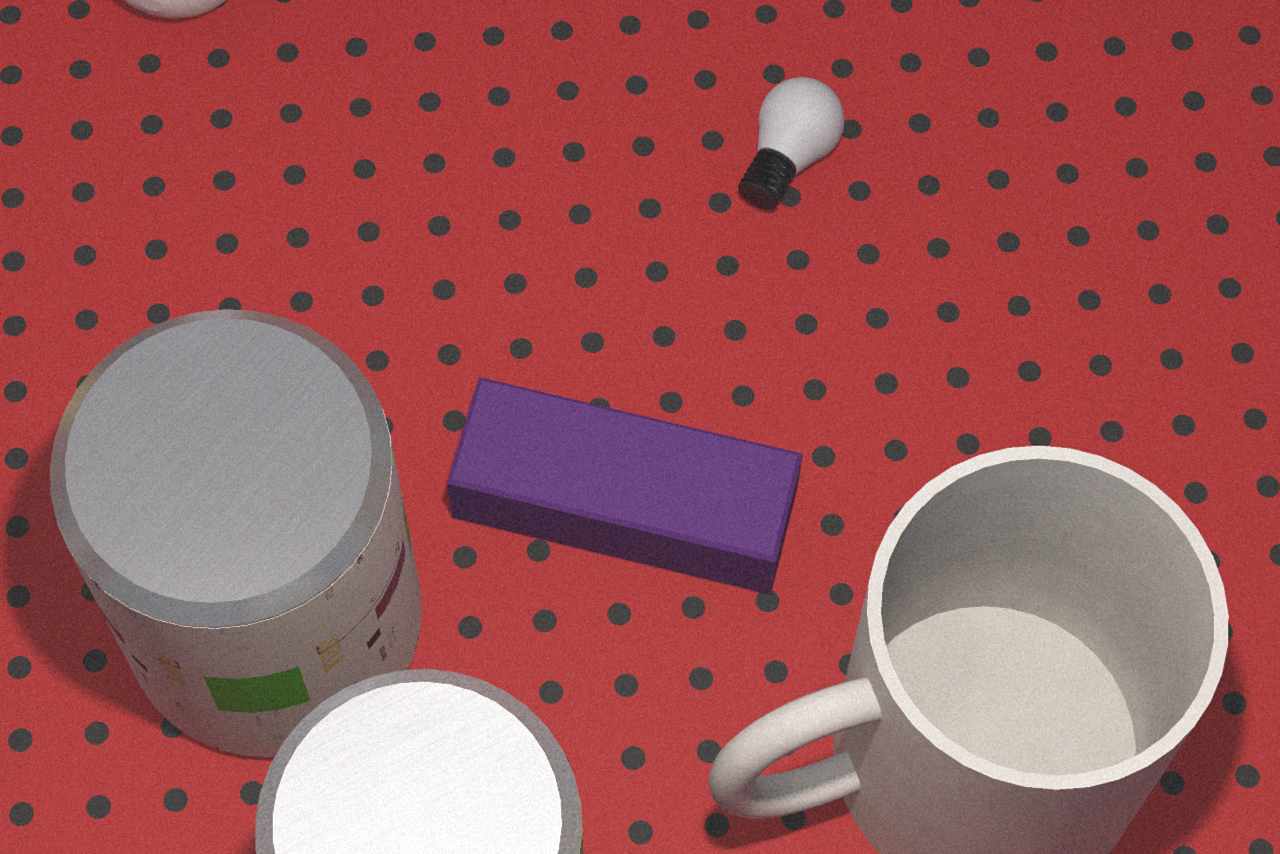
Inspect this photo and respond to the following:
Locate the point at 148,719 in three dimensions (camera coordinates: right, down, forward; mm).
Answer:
(-122, 72, 706)

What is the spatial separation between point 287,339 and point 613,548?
0.13 metres

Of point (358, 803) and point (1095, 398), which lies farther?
point (1095, 398)

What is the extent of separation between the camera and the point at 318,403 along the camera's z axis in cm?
61.9

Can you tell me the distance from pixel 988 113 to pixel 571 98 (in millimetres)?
113

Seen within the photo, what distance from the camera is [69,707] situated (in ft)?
2.32

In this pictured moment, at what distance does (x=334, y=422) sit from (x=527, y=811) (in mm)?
100

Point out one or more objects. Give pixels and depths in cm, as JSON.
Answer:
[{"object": "bulb", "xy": [791, 137], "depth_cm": 74.7}, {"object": "block", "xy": [624, 485], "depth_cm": 70.2}]

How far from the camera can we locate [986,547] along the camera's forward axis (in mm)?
673

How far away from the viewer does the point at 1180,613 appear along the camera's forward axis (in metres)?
0.64

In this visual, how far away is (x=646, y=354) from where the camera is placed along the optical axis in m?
0.74

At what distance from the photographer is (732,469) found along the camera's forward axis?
703 millimetres

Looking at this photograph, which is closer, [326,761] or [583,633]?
[326,761]

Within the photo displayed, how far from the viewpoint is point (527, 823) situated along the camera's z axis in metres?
0.57

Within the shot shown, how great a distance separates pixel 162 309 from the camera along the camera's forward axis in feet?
2.45

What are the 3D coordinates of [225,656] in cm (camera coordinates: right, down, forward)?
(-9.1, 5.0, 62.2)

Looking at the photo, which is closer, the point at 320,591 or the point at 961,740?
the point at 320,591

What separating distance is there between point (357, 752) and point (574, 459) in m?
0.15
